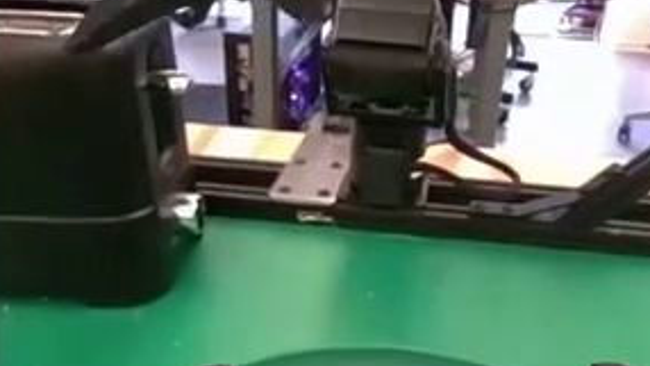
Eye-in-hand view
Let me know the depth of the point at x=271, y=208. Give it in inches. Approximately 21.8 inches
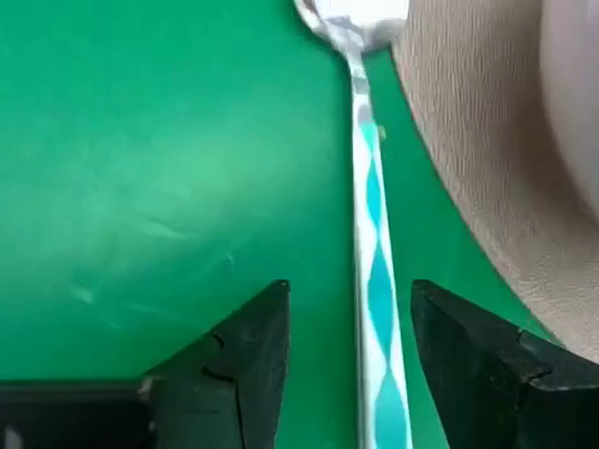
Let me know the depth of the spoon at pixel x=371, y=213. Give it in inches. Approximately 4.9 inches
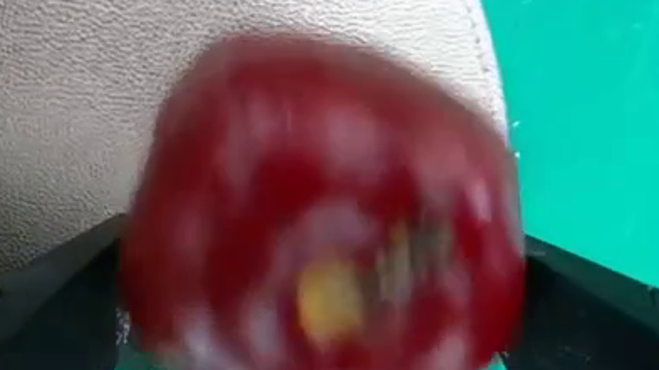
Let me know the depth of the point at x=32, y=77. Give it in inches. Approximately 4.8 inches
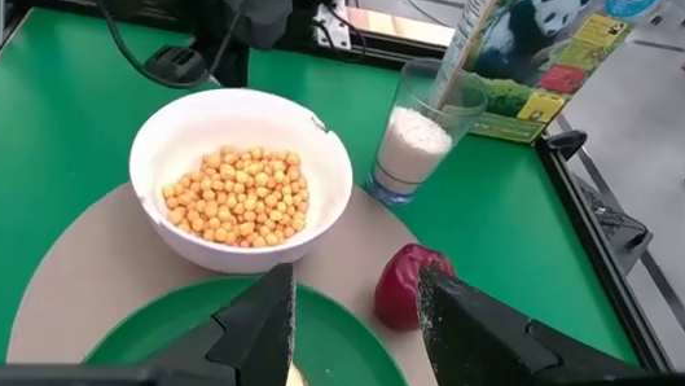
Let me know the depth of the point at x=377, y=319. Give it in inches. Approximately 15.4 inches
